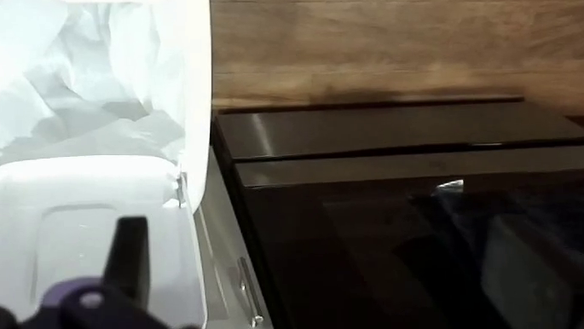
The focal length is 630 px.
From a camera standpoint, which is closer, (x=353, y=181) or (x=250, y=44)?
(x=353, y=181)

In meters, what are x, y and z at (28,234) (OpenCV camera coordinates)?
(-0.312, 0.083, 0.707)

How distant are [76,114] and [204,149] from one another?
6.44 inches

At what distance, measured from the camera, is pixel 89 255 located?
69.7 centimetres

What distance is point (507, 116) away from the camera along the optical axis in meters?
1.446

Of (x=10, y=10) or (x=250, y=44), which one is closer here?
(x=10, y=10)

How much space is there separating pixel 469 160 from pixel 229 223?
488 mm

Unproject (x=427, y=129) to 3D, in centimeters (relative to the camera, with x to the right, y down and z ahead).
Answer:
(27.5, -7.2, 135.0)

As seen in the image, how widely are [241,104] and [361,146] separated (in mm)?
301

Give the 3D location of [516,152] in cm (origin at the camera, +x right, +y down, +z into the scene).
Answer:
(42.1, -2.3, 126.7)

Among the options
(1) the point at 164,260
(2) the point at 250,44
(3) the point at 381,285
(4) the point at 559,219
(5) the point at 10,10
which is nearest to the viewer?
(5) the point at 10,10

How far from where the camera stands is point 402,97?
148.6cm

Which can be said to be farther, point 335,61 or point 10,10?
point 335,61

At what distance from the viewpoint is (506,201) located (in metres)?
1.062

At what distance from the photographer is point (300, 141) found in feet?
4.133

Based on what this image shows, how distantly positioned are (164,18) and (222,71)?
653 mm

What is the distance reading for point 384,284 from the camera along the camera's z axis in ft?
2.835

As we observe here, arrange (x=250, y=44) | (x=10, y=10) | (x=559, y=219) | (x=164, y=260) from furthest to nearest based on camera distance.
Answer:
(x=250, y=44) → (x=559, y=219) → (x=164, y=260) → (x=10, y=10)

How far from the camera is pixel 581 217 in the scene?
3.408ft

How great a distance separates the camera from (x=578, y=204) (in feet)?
3.531

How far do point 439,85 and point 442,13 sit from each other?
167 millimetres

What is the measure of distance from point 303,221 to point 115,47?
1.403 feet

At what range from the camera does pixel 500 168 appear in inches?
47.32
